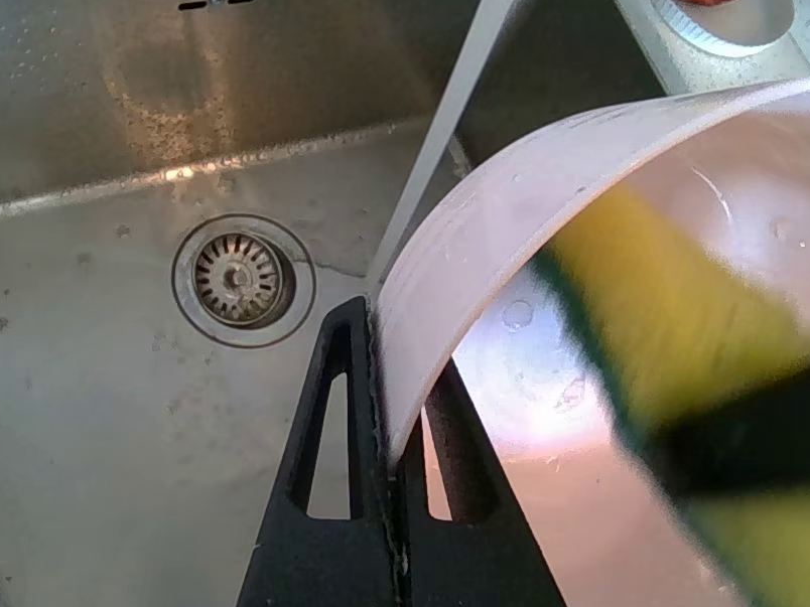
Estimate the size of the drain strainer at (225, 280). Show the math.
Physical span ≈ 11.5 cm
Opposite edges: (173, 280), (314, 280)
Span in pixels = 314 - 173 = 141 px
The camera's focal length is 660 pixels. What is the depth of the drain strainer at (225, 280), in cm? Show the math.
Depth = focal length × physical span / span in pixels = 660 × 11.5 / 141 = 53.8 cm
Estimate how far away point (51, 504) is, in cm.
45.7
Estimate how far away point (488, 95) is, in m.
0.552
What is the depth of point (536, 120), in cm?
50.9
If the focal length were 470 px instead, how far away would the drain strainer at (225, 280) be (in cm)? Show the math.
Depth = focal length × physical span / span in pixels = 470 × 11.5 / 141 = 38.3 cm
